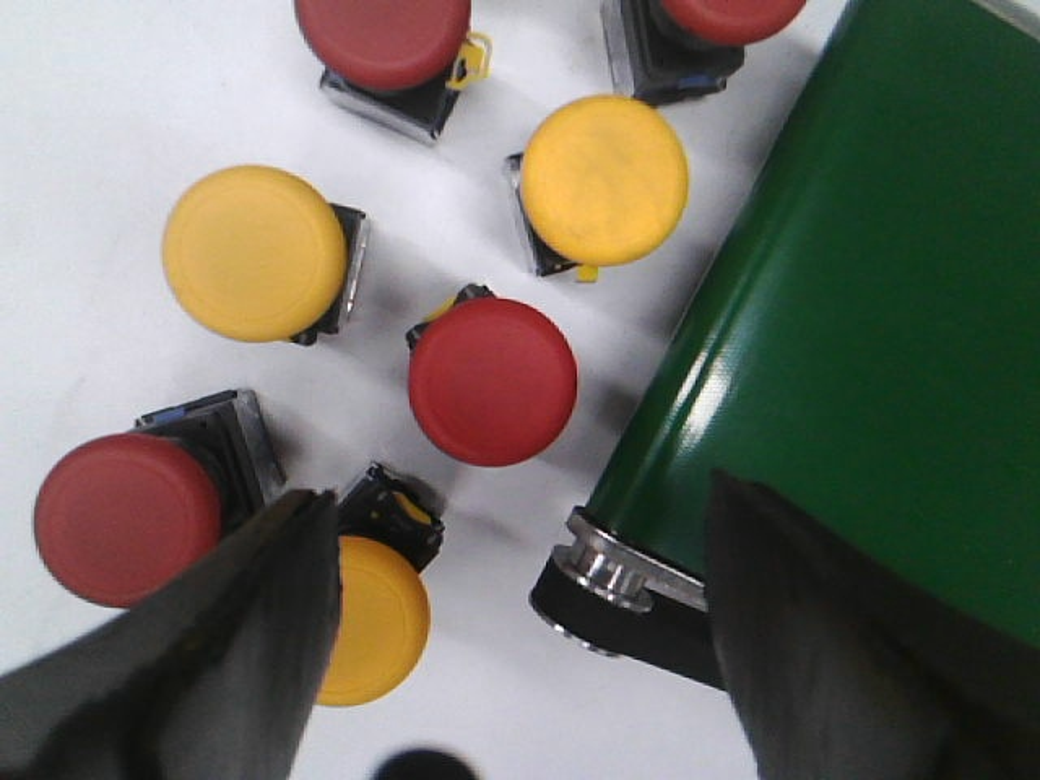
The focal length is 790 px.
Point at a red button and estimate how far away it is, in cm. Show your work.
Location: (127, 507)
Edges: (49, 569), (193, 461)
Size in the image = sqrt((193 - 49)^2 + (569 - 461)^2) = 180 px
Actual size: about 3.7 cm
Depth = focal length * actual size / size in the image = 790 * 3.7 / 180 = 16.2 cm
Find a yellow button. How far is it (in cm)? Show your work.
Location: (254, 244)
Edges: (164, 253), (346, 253)
Size in the image = 346 - 164 = 182 px
Actual size: about 3.8 cm
Depth = focal length * actual size / size in the image = 790 * 3.8 / 182 = 16.5 cm
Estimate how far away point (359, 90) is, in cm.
21.5
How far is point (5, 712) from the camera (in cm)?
6.2
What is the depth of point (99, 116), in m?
0.237
